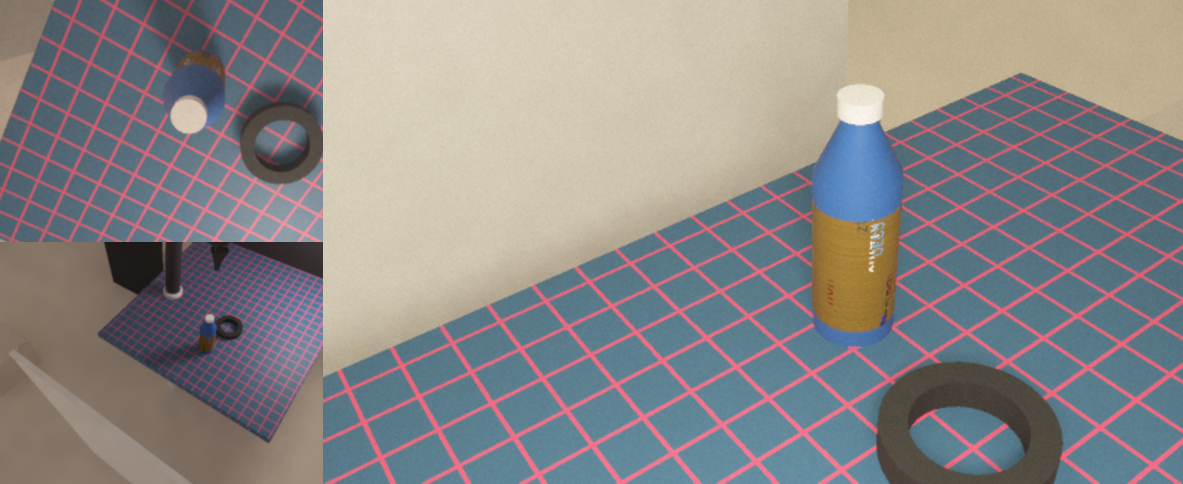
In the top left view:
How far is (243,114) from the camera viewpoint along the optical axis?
50.3 cm

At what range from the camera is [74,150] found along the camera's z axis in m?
0.56

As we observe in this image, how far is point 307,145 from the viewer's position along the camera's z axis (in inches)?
19.41

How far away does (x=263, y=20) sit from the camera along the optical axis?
0.46 meters

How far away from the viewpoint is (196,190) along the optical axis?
1.804ft

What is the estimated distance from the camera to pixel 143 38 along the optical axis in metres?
0.49

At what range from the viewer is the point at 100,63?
0.52 meters

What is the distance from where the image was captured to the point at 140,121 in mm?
530

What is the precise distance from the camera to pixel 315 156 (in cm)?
47.9
